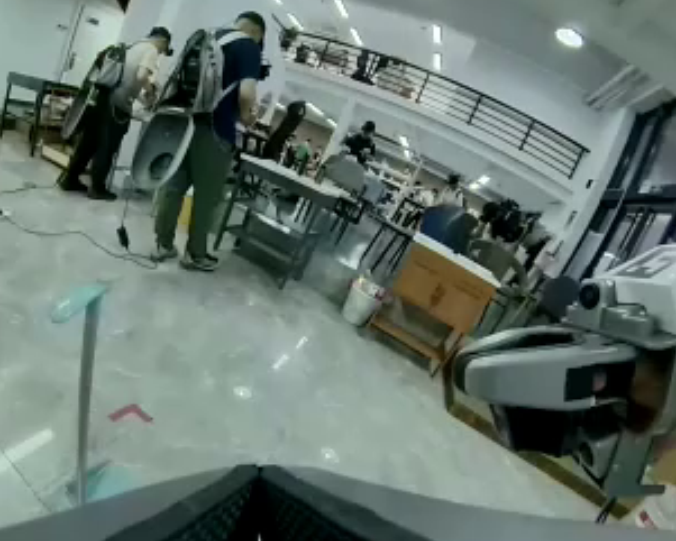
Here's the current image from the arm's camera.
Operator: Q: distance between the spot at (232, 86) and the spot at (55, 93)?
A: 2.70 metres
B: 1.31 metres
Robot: A
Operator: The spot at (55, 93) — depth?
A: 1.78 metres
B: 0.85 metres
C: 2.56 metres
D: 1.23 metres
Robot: C
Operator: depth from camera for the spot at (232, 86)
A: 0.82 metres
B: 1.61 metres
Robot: B
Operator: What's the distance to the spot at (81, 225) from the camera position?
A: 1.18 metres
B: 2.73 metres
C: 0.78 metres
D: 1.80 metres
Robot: D
